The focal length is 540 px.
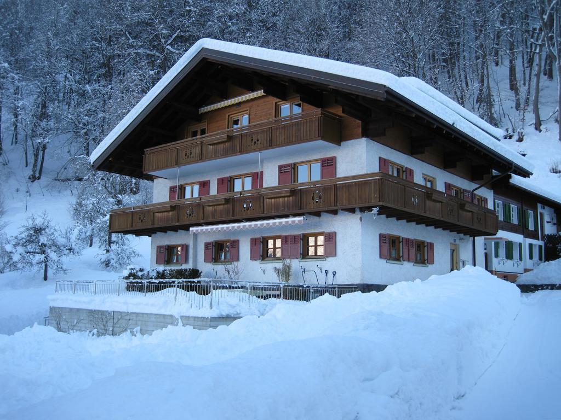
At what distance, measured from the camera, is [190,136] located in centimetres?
2736

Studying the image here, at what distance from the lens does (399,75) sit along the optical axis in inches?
1823

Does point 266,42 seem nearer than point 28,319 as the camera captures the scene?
No

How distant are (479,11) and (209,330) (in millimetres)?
53888

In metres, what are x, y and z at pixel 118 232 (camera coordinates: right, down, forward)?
(-8.34, 1.14, 27.47)

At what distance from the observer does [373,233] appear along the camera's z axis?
20406mm

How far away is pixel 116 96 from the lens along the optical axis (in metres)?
45.1

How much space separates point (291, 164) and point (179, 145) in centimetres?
608

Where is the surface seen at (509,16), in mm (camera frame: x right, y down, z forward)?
(23734, -20152, 55531)

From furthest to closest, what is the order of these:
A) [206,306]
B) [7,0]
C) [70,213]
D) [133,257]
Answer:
[7,0], [70,213], [133,257], [206,306]

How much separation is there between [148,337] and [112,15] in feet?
148

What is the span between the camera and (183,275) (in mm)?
24250

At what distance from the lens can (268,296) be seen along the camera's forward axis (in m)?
18.2

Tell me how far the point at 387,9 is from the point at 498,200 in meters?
21.5

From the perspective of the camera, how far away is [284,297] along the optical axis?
705 inches

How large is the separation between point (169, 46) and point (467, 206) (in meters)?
34.9

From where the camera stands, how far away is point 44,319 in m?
26.7

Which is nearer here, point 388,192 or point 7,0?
point 388,192

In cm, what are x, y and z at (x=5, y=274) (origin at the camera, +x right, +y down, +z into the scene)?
(-1630, 384, 3169)

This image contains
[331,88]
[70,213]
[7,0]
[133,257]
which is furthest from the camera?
[7,0]

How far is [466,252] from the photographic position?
90.2 feet

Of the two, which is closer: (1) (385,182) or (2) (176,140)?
(1) (385,182)

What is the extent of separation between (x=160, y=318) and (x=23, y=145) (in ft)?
156
